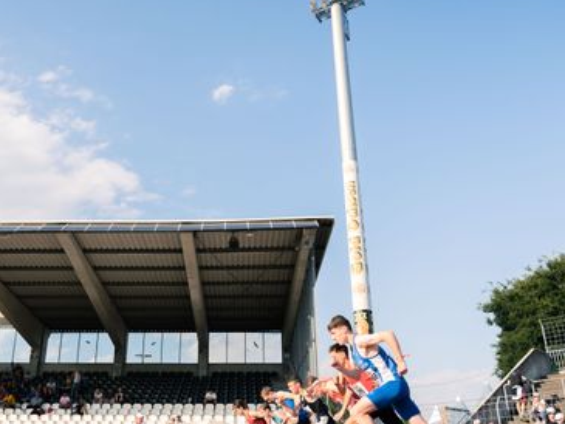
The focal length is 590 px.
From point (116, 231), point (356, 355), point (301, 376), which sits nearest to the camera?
point (356, 355)

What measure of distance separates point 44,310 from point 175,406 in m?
11.5

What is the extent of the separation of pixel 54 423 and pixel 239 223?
495 inches

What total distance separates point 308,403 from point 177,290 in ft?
76.0

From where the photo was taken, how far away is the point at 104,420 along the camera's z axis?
2668 centimetres

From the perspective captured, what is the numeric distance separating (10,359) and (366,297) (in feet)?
88.1

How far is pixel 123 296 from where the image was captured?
33.4 m

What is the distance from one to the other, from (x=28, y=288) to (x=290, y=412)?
25923 mm

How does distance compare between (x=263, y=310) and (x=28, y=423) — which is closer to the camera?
(x=28, y=423)

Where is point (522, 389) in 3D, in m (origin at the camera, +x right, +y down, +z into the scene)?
(9.55, 7.11, 24.40)

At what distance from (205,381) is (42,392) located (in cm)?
957

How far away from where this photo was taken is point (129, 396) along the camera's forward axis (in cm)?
3316

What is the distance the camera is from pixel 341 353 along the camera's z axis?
6.97 meters

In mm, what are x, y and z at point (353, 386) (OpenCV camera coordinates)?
(867, 2148, 7352)

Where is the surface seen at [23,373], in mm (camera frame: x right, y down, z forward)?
(-16313, 10223, 36138)

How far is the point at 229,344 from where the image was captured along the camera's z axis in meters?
39.1

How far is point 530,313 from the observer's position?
4972cm

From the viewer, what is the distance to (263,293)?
111 feet

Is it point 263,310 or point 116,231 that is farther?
point 263,310

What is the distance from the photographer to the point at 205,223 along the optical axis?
83.6ft

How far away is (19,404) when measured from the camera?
30.2 m

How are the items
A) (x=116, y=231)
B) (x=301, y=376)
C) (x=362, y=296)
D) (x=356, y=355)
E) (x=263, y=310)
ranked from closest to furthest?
(x=356, y=355) < (x=362, y=296) < (x=116, y=231) < (x=301, y=376) < (x=263, y=310)

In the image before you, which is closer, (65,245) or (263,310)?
(65,245)
